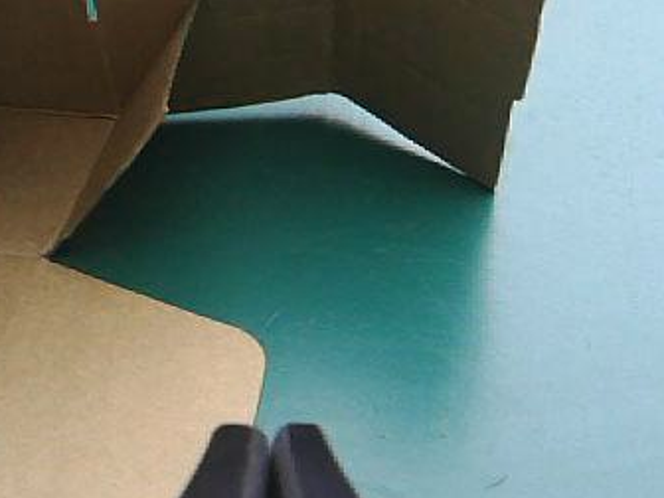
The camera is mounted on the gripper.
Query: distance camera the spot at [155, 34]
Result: Roughly 40.7 cm.
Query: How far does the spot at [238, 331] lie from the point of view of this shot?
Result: Roughly 35.9 cm.
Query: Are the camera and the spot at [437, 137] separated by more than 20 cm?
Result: Yes.
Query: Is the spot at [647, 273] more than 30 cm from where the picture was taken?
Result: Yes.
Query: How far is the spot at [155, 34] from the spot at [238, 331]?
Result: Roughly 13.6 cm.
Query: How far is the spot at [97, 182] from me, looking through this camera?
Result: Roughly 39.5 cm.
